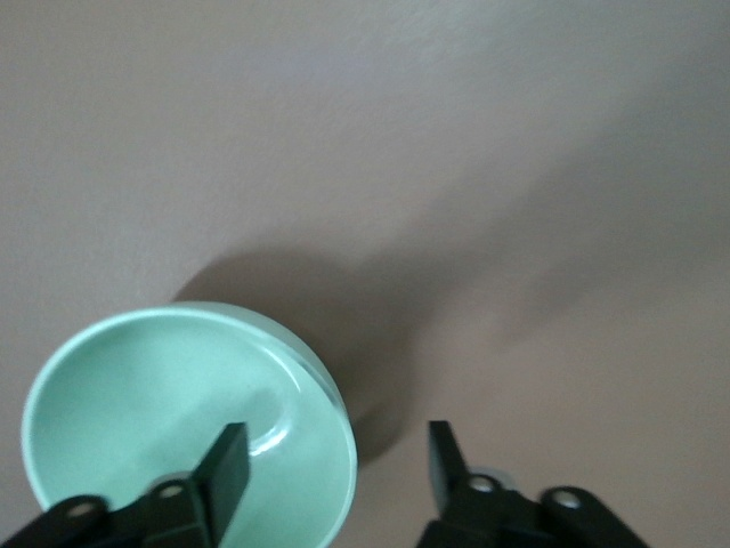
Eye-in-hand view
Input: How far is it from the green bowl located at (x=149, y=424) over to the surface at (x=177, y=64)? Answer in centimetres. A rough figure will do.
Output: 17
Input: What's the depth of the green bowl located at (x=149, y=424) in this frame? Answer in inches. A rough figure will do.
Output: 8
